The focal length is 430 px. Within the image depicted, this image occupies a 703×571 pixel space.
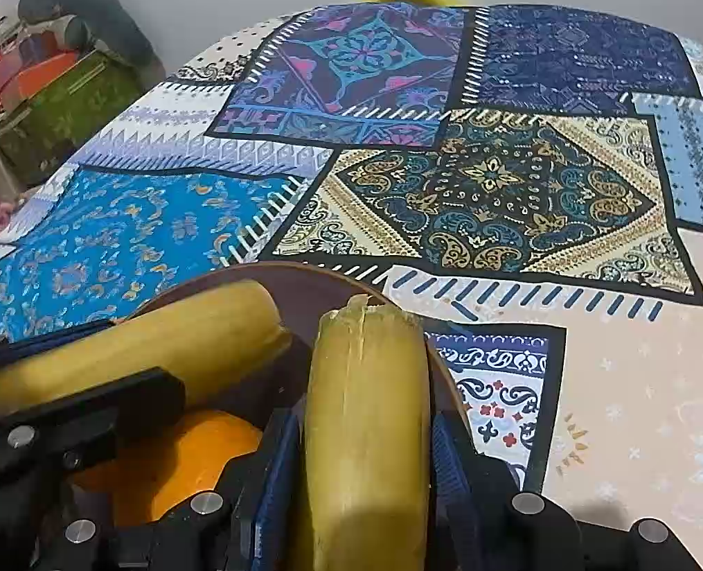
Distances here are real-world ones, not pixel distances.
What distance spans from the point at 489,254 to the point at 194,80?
0.352m

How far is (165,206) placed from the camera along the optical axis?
0.306 metres

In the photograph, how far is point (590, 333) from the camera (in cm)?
15.9

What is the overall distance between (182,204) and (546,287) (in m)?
0.254

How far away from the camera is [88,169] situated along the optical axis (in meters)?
0.362

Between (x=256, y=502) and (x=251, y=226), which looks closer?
(x=256, y=502)

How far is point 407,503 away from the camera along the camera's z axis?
0.098m

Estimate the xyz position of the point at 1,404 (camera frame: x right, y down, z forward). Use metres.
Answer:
(-0.106, 0.033, 0.093)

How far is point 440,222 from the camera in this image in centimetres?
23.2

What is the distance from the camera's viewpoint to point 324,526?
89 millimetres

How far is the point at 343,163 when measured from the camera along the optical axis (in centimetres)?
30.7

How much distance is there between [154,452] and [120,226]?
0.772 ft

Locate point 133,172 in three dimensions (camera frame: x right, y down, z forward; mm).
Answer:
(-199, -106, 348)

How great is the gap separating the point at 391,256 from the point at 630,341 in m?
0.124

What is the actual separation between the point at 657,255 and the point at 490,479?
177mm

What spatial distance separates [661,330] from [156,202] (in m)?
0.340

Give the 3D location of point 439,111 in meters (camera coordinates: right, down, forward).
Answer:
(0.069, -0.141, 0.320)

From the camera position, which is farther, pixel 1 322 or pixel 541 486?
pixel 1 322

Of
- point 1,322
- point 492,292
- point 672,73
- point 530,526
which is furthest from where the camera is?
point 672,73

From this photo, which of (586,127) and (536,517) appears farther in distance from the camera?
(586,127)

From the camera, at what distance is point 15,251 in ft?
0.909

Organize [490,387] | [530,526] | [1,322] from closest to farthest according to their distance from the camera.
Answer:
[530,526] < [490,387] < [1,322]

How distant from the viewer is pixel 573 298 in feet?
0.568
